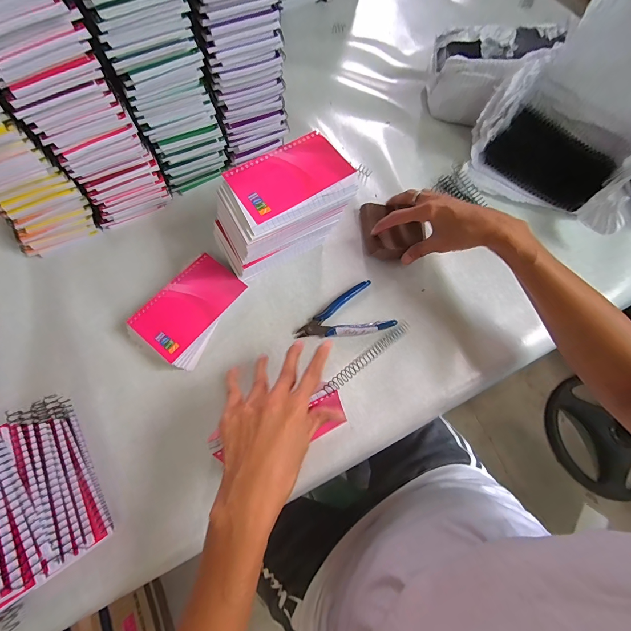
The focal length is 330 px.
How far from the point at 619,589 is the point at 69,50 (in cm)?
58.6

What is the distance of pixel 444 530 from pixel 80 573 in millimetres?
379

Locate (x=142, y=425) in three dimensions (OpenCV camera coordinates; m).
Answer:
(-0.196, 0.125, 0.374)

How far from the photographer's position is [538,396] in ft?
3.948

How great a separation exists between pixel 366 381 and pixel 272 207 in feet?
0.751

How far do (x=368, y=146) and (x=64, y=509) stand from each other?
604 mm

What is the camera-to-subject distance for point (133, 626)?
74.1cm

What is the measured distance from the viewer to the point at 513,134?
52.5 cm

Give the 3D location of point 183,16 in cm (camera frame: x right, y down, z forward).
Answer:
(-12.9, -29.4, 32.4)

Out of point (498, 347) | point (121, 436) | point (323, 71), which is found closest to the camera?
point (121, 436)

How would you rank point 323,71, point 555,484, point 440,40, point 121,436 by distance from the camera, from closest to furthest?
1. point 121,436
2. point 440,40
3. point 323,71
4. point 555,484

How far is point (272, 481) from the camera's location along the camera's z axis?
10.03 inches

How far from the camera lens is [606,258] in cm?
48.2

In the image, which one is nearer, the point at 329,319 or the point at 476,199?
the point at 329,319

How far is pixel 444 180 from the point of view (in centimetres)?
51.4

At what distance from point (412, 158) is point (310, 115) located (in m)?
0.189

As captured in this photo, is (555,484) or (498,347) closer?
(498,347)

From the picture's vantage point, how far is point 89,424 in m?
0.374

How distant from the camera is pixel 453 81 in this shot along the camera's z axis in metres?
0.487

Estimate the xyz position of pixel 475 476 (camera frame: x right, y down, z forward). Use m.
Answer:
(0.234, 0.235, 0.482)

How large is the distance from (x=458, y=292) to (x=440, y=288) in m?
0.026

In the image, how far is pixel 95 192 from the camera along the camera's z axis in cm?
41.7

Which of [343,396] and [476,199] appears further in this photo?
[476,199]
